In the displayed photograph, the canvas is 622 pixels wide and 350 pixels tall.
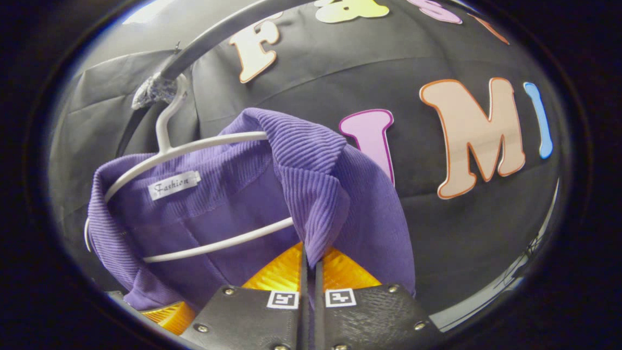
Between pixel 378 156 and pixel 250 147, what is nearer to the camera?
pixel 250 147

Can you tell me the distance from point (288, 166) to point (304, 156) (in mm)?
12

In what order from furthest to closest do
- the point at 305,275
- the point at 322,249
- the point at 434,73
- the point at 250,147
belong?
the point at 434,73 → the point at 250,147 → the point at 322,249 → the point at 305,275

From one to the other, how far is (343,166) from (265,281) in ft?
0.343

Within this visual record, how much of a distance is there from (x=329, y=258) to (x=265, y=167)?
10.5 centimetres

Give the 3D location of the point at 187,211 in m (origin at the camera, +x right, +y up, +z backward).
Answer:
(-0.114, -0.039, -0.129)

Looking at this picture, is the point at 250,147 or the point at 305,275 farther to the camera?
the point at 250,147

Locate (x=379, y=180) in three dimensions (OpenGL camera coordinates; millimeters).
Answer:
(59, -5, -142)

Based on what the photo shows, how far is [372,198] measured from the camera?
140mm

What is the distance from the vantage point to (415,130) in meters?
0.319

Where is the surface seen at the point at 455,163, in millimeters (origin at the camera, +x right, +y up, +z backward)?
(321, 26, -287)

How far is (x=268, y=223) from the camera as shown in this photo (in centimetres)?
16.2

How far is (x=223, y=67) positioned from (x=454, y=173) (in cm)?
85.4

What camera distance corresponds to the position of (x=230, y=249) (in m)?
0.147

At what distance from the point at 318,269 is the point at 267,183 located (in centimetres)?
10.0

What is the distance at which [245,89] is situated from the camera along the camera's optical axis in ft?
1.581

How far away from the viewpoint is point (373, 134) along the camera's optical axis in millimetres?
362

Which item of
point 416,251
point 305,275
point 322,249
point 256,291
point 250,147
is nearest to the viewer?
point 256,291

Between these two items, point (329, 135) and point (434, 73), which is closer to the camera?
point (329, 135)

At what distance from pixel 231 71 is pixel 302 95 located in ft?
1.134

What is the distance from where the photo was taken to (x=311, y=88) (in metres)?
0.394

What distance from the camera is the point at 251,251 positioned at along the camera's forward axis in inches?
6.06

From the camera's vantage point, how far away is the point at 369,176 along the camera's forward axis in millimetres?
140
